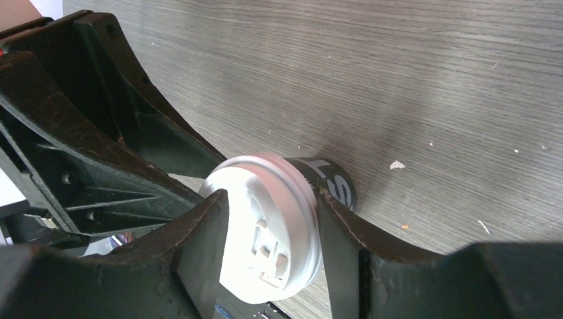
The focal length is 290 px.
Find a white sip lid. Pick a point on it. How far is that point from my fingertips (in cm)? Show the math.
Where the fingertips would meet: at (272, 198), depth ≈ 14.9 cm
White sip lid: at (272, 257), depth ≈ 13.9 cm
Ahead = object depth − fingertip depth = 13.9 − 14.9 = -1.0 cm
Right of the fingertips ≈ 0.0 cm
Down from the fingertips ≈ 2.8 cm
Distance = √(ahead² + right² + down²) = √((-1.0)² + 0.0² + 2.8²) = 3.0 cm
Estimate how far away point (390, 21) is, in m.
0.194
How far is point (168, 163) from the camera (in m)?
0.197
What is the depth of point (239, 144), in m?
0.295
